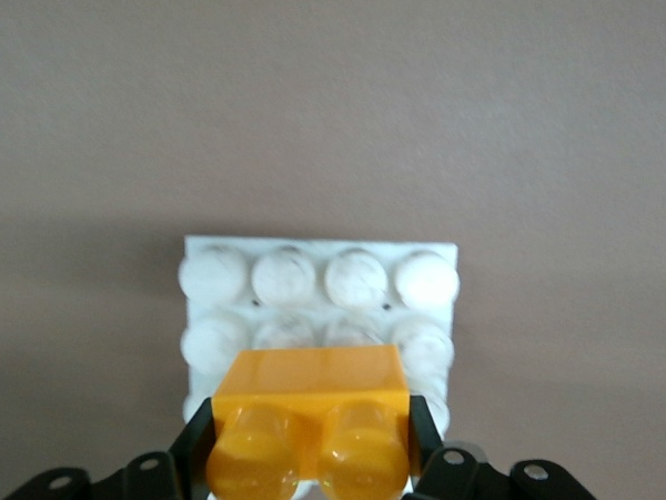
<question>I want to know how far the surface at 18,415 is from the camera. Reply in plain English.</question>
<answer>Close to 21.8 cm.</answer>
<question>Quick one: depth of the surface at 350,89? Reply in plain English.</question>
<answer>Close to 18.8 cm.</answer>
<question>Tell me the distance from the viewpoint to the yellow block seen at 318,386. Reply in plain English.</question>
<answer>Its depth is about 13.7 cm.</answer>
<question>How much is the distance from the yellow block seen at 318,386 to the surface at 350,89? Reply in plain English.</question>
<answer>It's about 12.5 cm.</answer>
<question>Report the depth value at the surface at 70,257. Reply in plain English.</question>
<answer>The depth is 20.4 cm.</answer>
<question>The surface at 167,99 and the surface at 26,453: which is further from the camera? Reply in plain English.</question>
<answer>The surface at 26,453 is further away.</answer>
